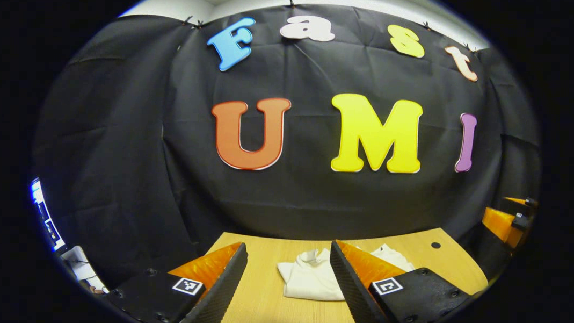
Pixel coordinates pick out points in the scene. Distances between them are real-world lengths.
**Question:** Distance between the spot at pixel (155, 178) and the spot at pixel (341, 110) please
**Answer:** 73.0 centimeters

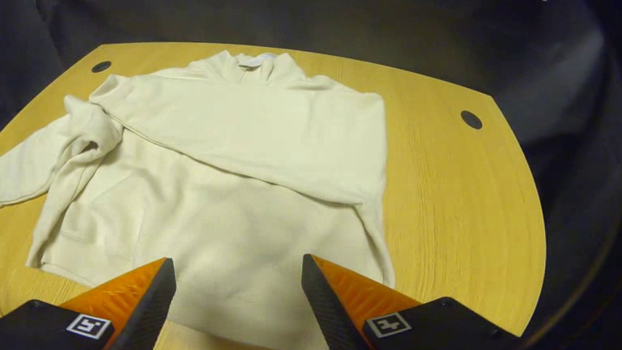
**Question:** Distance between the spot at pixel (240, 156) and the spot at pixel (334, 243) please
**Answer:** 16.1 centimeters

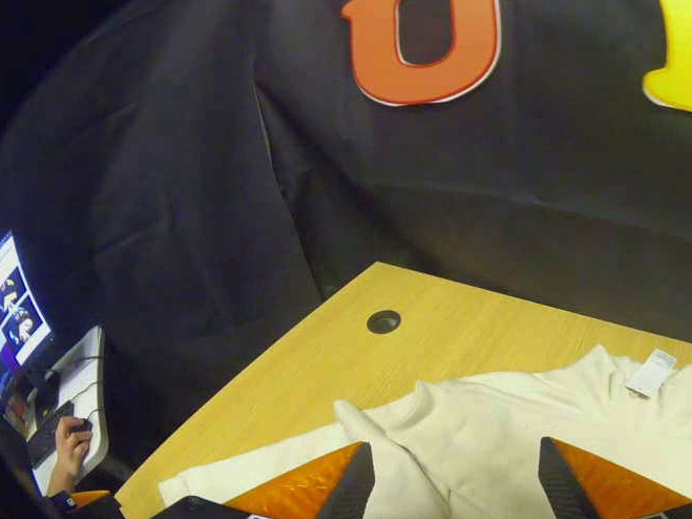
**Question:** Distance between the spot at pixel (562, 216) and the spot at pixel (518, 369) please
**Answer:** 23.5 centimeters

